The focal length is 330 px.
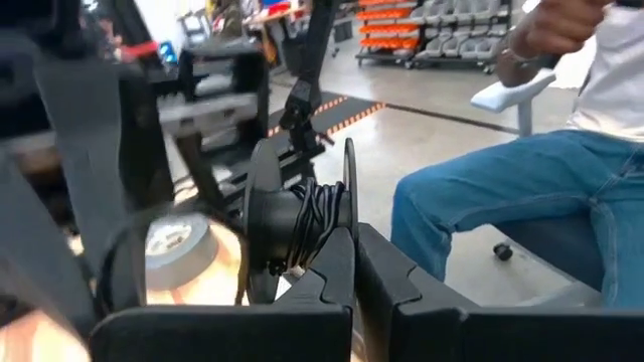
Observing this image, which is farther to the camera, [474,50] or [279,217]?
[474,50]

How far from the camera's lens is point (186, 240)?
0.522 metres

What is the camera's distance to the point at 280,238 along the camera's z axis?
0.405 ft

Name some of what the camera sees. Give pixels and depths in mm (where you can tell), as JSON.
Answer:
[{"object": "seated person", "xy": [523, 191]}, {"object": "small black spool", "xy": [297, 216], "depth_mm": 125}]

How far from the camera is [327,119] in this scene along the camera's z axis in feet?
9.395

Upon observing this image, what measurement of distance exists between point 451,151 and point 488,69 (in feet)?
4.902

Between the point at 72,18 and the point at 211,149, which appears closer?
the point at 72,18

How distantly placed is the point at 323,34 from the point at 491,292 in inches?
42.81

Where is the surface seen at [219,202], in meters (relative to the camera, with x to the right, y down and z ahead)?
(-0.211, 0.037, 0.655)

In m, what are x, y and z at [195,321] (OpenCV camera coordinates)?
(-0.014, 0.015, 0.034)

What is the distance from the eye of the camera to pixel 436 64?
11.215 ft

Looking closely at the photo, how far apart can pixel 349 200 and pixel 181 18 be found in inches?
197.11

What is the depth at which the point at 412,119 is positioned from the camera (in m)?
2.548

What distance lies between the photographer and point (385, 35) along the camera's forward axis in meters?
3.657

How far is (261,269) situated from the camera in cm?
12.2

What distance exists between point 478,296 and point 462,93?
2046 millimetres

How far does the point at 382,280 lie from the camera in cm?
7.0
